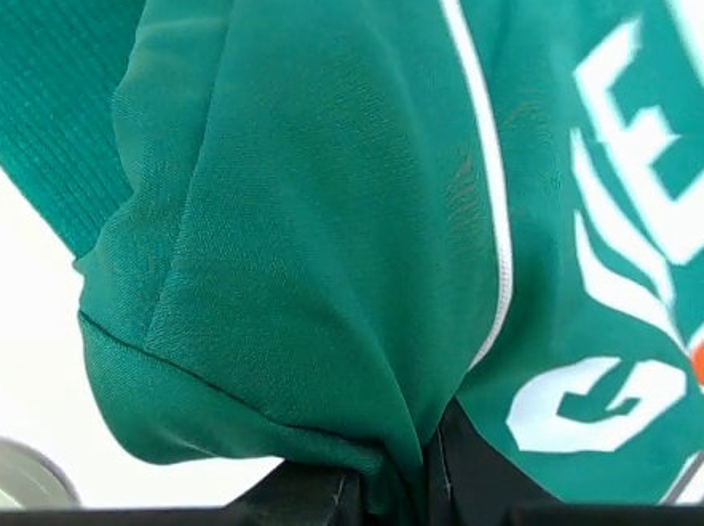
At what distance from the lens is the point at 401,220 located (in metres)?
0.107

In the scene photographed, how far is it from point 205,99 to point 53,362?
0.642 ft

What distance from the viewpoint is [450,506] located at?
0.076 meters

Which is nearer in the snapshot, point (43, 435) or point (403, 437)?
point (403, 437)

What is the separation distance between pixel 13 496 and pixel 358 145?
0.690 ft

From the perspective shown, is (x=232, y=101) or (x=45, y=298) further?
(x=45, y=298)

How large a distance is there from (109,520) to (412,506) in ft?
0.240

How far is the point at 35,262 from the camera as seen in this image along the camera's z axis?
0.820 ft

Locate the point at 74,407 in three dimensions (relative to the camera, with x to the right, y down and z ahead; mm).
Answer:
(-111, 58, 259)

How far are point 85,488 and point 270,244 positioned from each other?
0.216m

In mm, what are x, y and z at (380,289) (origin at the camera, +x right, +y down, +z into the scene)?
(5, 4, 105)

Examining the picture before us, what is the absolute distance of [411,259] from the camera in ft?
0.353

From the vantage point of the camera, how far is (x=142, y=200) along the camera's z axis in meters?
0.097

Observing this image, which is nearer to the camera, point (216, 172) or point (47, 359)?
point (216, 172)

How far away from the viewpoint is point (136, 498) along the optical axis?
0.864ft

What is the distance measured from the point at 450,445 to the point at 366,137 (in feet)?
0.169

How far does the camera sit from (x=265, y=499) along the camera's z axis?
0.080 meters

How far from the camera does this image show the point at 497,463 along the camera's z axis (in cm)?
9.1

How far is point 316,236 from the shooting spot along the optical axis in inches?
3.94

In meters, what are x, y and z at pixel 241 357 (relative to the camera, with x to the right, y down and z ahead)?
(-0.016, 0.014, 0.091)

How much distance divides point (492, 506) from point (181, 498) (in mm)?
219
